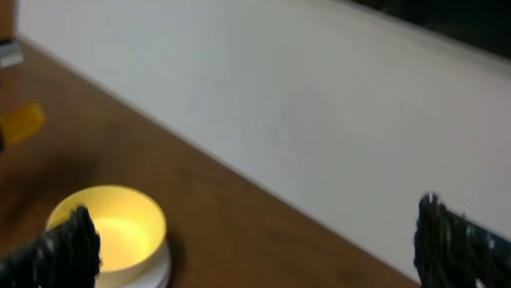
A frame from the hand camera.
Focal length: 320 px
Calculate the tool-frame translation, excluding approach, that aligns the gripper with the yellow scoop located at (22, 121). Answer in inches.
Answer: Left: 10.7 inches; down: 3.4 inches.
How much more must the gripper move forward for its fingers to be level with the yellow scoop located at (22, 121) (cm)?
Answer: About 26.9 centimetres.
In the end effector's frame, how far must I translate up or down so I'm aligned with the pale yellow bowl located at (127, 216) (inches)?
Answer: Down: 7.7 inches.
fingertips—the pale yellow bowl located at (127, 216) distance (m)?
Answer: About 0.338 metres.
